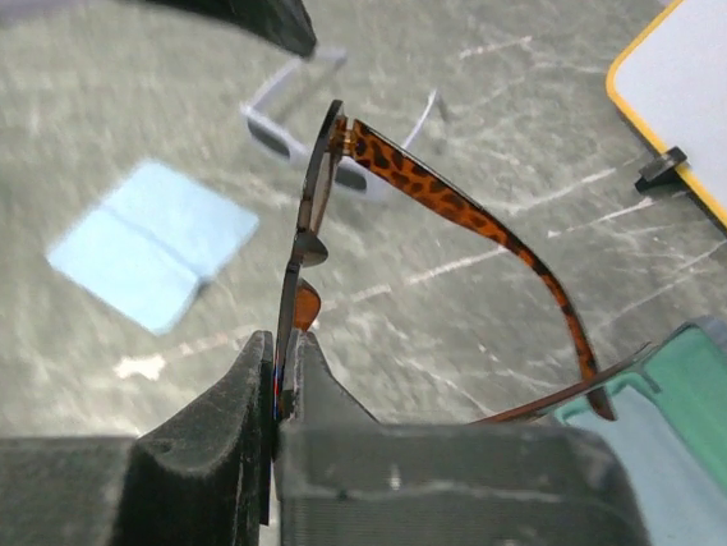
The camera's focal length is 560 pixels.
From the viewpoint of this photo, the point at [337, 229] is 46 centimeters away.
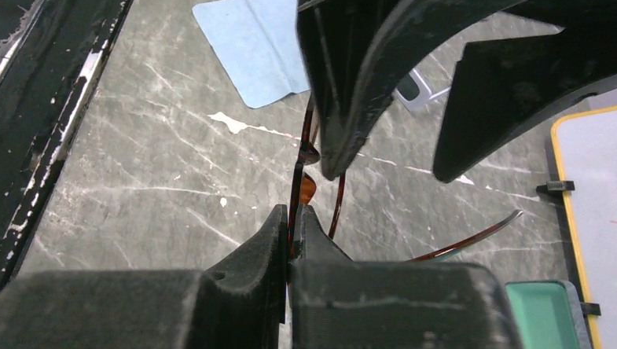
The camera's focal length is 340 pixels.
From the viewpoint of this photo, the point at [353, 218] is 36 centimeters away.
